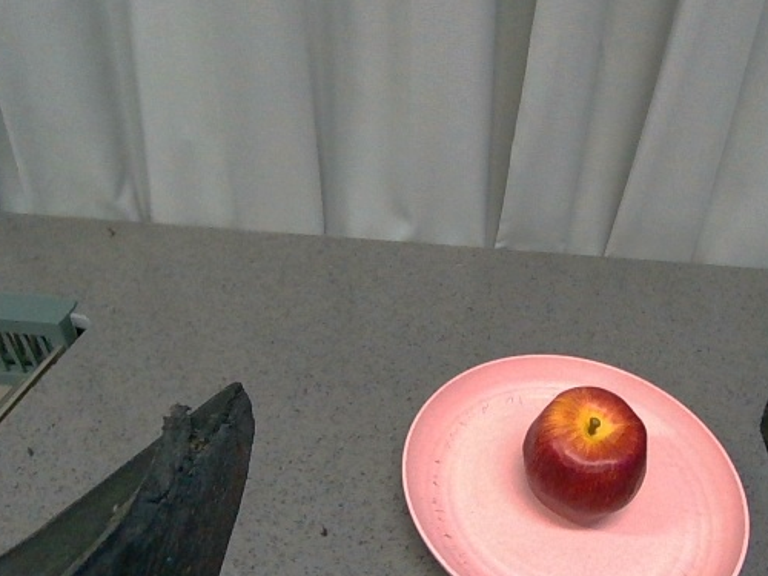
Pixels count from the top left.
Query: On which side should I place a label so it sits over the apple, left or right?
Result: right
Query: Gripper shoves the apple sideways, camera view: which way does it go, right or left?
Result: right
